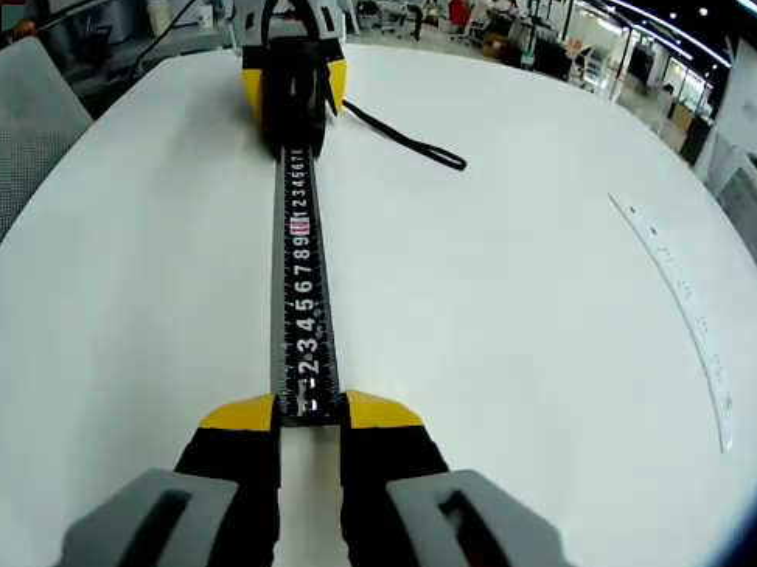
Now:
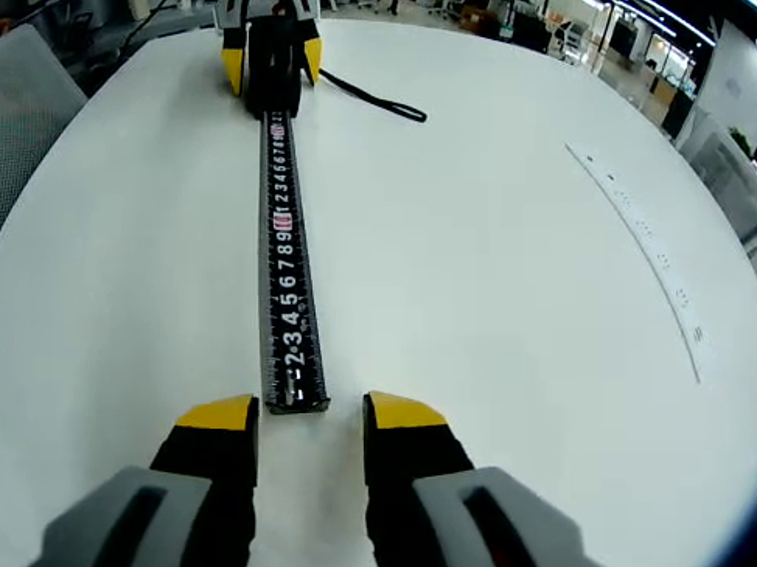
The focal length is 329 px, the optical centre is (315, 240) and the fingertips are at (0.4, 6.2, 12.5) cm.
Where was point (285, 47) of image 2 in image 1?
[307, 71]
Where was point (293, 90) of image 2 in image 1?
[315, 125]
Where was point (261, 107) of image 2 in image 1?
[279, 144]
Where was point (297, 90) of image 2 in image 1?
[321, 125]
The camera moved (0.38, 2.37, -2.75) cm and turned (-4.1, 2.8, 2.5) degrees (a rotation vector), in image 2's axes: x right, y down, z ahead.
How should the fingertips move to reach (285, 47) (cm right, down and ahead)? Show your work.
In image 1: (307, 71)
Lens distortion: too large to triangulate
Estimated depth ≈ 23.5 cm
Right of the camera ≈ -2.4 cm
Down from the camera ≈ -15.8 cm
Offset = (right, down, depth) - fingertips = (-2.4, -15.8, 23.5) - (0.4, 6.2, 12.5) = (-2.8, -22.0, 11.0) cm
Between the fingers? no
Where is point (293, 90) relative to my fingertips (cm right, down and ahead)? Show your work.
In image 1: (315, 125)
Lens distortion: small
With the camera's turn undone = (315, 125) rotated by (4.1, -2.8, -2.5) degrees = (293, 98)
Shift in y = 98 - 90 = 8 px, too small to triangulate
Estimated depth ≈ 25.7 cm
Right of the camera ≈ -1.9 cm
Down from the camera ≈ -12.7 cm
Offset = (right, down, depth) - fingertips = (-1.9, -12.7, 25.7) - (0.4, 6.2, 12.5) = (-2.3, -18.9, 13.2) cm
Between the fingers? no
